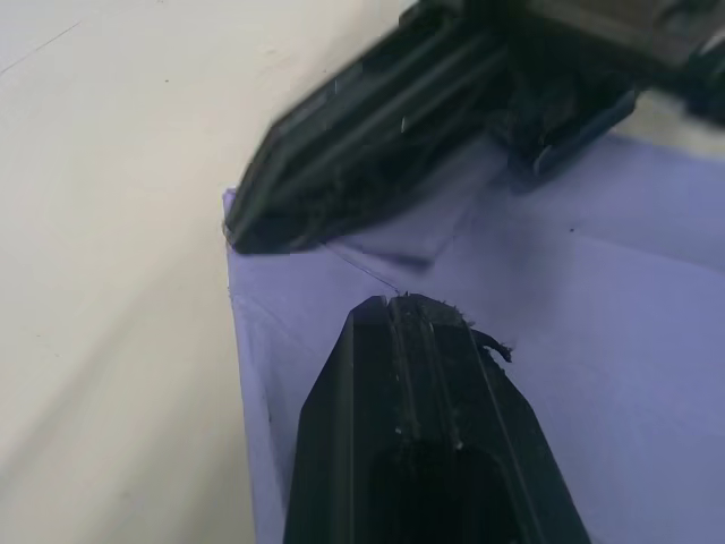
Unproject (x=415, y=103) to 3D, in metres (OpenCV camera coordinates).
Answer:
(0.010, -0.031, 0.081)

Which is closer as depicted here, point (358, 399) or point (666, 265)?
point (358, 399)

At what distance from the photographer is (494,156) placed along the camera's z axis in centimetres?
10.8

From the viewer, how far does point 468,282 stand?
0.10m

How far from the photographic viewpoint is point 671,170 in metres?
0.11

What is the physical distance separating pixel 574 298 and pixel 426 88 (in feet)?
0.18

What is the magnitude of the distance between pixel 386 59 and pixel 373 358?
0.06 m

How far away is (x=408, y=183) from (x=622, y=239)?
5.4 centimetres

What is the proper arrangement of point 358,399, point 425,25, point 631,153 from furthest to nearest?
point 631,153, point 425,25, point 358,399

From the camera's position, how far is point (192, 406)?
3.74 inches

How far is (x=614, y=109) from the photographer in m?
0.10

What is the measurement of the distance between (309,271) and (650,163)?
0.09 m

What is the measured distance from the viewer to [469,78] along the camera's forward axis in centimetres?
8.2

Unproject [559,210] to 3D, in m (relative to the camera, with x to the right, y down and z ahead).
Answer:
(0.049, -0.015, 0.112)

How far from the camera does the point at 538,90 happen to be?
0.303ft

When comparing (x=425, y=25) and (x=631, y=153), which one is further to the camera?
(x=631, y=153)

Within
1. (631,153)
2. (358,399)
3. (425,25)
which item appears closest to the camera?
(358,399)

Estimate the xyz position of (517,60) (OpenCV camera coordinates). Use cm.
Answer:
(3.0, -4.0, 8.5)

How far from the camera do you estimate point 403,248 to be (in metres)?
0.11

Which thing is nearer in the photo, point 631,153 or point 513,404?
point 513,404

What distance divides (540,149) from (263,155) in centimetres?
6.5

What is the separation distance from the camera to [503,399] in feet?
0.21

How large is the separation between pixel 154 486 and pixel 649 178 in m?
0.14
